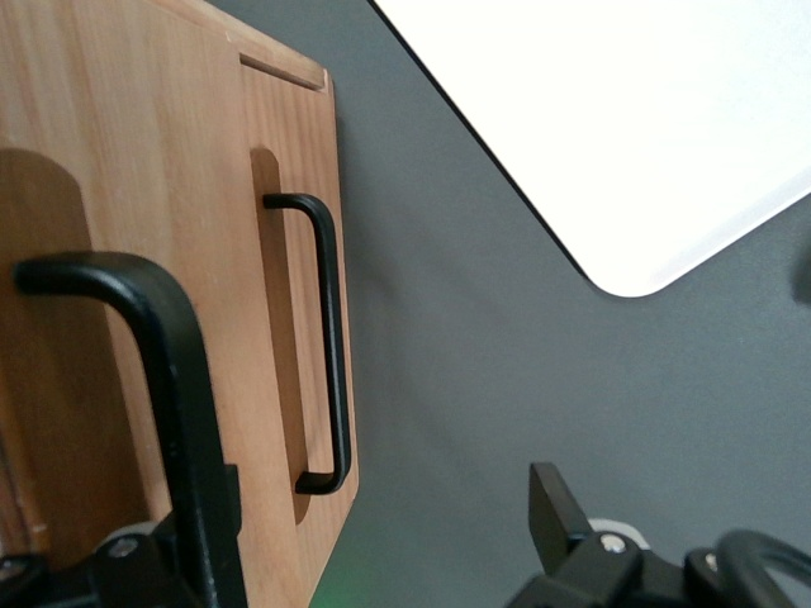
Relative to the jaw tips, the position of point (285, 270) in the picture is higher.
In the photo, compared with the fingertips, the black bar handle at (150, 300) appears higher.
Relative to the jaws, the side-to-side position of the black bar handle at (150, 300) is 4 cm to the left.
